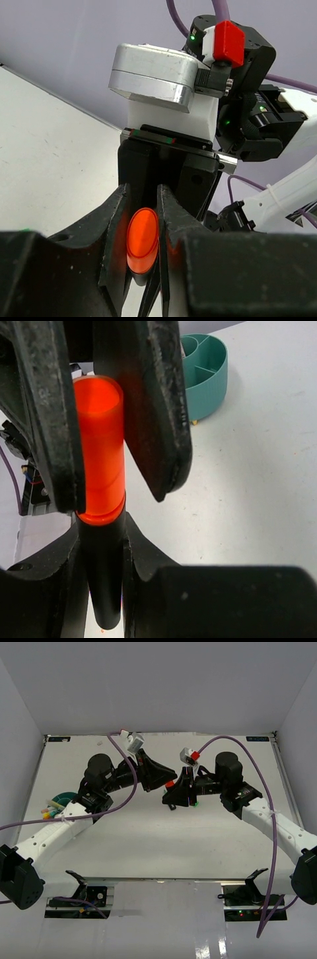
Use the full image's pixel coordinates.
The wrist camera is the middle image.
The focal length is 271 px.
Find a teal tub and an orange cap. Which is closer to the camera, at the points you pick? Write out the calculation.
Teal tub: pixel (205, 372), depth ≈ 43.4 cm
Orange cap: pixel (99, 448), depth ≈ 6.9 cm
Comparison: 6.9 < 43.4
Answer: orange cap
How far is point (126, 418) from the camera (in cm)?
6.9
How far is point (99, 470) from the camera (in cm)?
7.4
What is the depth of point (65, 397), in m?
0.04
